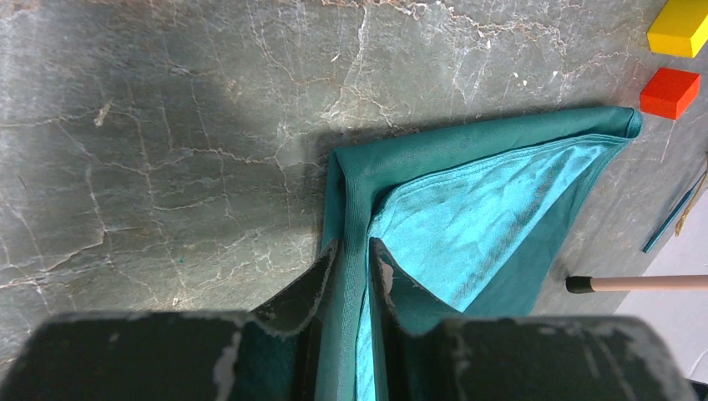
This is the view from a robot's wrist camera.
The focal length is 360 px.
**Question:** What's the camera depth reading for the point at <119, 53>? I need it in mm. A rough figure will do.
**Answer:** The depth of the point at <119, 53> is 91 millimetres.

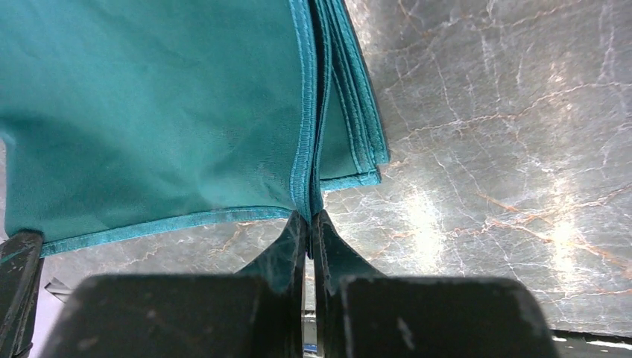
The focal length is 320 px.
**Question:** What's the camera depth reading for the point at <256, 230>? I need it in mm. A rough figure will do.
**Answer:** The depth of the point at <256, 230> is 233 millimetres.

